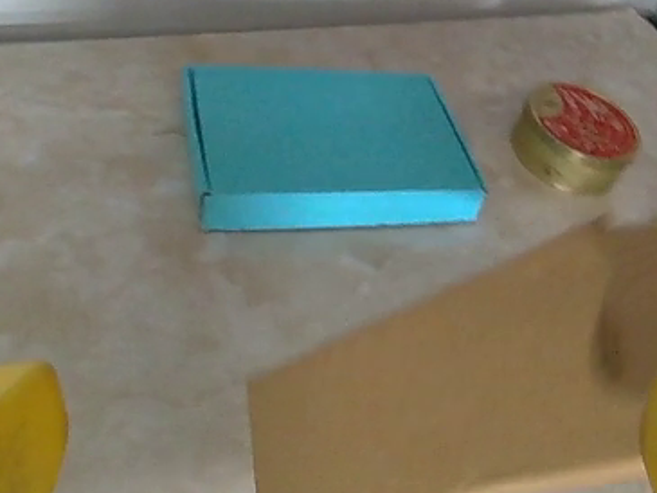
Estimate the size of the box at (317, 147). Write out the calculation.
True size ≈ 20.0 cm
Endpoints: (189, 147), (467, 147)
Apparent size = 467 − 189 = 278 px
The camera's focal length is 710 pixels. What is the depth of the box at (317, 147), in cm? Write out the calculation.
Depth = focal length × true size / apparent size = 710 × 20.0 / 278 = 51.1 cm
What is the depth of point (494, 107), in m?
0.629
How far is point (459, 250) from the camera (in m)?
0.490
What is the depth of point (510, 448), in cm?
16.8
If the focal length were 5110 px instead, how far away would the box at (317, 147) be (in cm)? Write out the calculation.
Depth = focal length × true size / apparent size = 5110 × 20.0 / 278 = 367.6 cm
